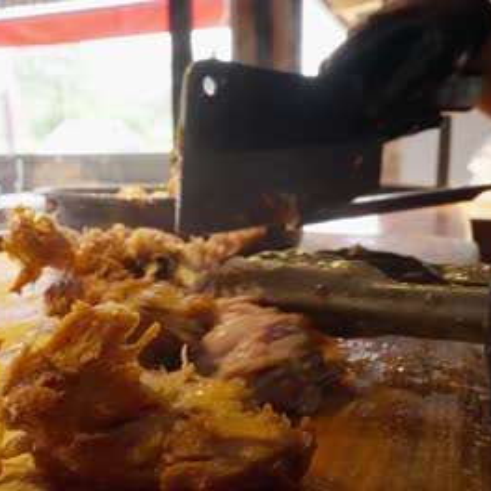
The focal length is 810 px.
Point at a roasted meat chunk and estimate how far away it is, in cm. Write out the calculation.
Pixel: (116, 253)
Edge pixels: (2, 246), (259, 238)
Apparent size = sqrt((259 - 2)**2 + (246 - 238)**2) = 257 px
True size ~ 13.0 cm
Distance from the camera = focal length * true size / apparent size = 810 * 13.0 / 257 = 41.0 cm
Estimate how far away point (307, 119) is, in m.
0.519
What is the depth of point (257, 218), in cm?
48.7
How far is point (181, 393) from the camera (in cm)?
29.9
